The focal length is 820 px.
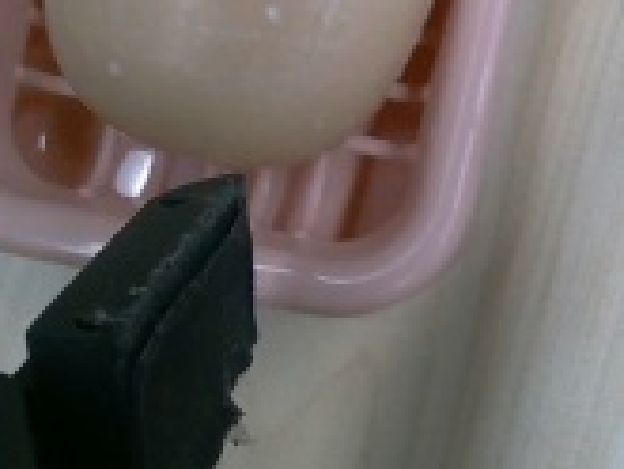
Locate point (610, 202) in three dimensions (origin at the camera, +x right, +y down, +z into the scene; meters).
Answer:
(0.055, -0.006, 0.146)

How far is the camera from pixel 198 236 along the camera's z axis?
84 mm

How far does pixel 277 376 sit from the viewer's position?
15.5 cm

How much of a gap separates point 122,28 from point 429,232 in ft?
0.17

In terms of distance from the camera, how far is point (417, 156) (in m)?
0.12

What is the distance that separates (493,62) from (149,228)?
5.9 centimetres

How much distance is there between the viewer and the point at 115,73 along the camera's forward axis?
118mm

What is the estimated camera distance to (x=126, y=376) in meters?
0.07

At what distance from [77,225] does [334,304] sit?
0.131 ft

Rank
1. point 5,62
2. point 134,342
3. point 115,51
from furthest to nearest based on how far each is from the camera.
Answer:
point 5,62 → point 115,51 → point 134,342

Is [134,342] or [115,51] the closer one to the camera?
[134,342]

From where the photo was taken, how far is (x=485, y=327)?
14.9 cm

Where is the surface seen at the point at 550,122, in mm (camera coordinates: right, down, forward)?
(44, -21, 147)

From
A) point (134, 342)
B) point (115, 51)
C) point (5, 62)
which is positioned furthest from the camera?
point (5, 62)

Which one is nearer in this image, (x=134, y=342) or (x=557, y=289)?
(x=134, y=342)

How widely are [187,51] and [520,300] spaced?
7.5cm

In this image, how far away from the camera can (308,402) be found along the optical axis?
154mm

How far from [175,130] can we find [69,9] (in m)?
0.02

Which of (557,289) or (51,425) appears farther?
(557,289)

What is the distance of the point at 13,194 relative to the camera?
0.433ft

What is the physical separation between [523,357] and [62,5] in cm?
9.6

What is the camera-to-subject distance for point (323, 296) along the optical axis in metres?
0.12

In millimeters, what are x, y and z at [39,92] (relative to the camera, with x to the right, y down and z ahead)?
(-45, -24, 146)
